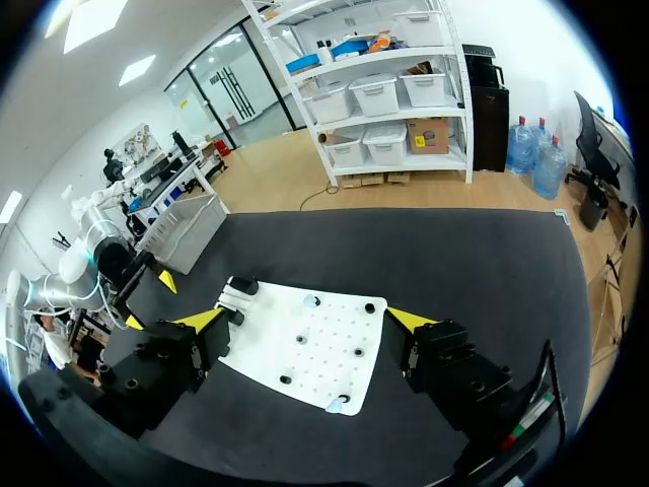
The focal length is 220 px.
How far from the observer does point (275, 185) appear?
2332 mm

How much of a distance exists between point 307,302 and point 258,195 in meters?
2.20

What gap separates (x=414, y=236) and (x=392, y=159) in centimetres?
134.3

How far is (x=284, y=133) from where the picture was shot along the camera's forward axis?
361.0 centimetres

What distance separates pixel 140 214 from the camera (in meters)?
2.21

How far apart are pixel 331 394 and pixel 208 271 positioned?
385mm

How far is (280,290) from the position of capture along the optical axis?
33.9cm

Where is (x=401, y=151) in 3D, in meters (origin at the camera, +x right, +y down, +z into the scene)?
(0.640, -0.613, 1.366)

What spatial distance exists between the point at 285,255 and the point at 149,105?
5333mm

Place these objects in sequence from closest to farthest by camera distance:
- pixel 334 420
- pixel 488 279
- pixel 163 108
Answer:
pixel 334 420 < pixel 488 279 < pixel 163 108

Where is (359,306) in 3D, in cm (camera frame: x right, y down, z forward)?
(6.3, 9.3, 27.0)

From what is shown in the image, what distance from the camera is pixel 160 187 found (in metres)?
1.63

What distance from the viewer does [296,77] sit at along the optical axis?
116.8cm

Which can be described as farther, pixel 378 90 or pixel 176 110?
pixel 176 110

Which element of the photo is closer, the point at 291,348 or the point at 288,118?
the point at 291,348

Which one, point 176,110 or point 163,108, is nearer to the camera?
point 163,108

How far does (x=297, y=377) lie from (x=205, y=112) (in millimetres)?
4962

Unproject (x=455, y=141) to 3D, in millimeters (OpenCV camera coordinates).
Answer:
(1251, -831, 1426)

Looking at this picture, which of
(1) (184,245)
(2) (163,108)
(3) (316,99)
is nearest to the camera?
(1) (184,245)

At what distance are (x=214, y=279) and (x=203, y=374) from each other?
404 millimetres

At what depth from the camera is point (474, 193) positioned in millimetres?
1211

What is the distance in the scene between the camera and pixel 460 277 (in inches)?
9.35

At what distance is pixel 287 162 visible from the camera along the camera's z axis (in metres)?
2.62
